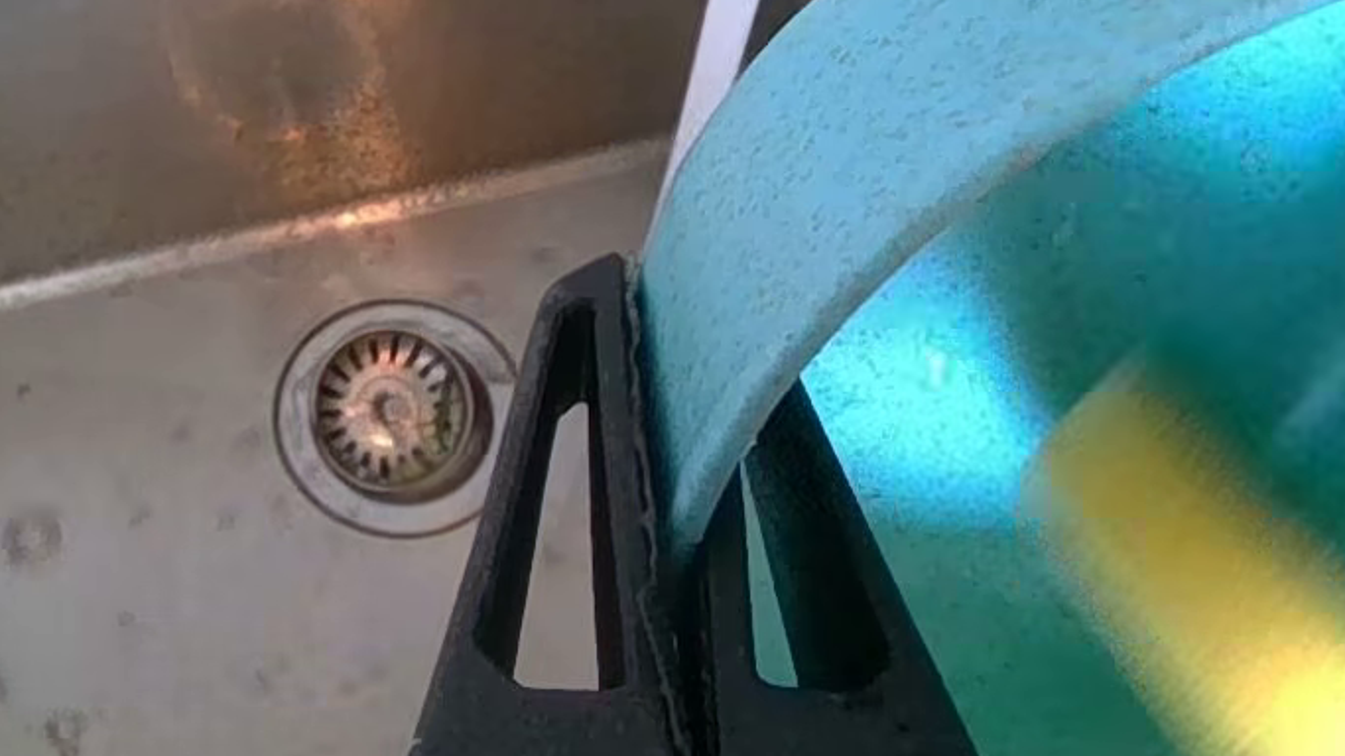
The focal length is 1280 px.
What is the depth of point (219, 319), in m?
0.58
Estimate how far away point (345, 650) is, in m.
0.54
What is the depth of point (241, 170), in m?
0.55
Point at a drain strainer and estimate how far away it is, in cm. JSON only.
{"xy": [398, 380], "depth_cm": 58.9}
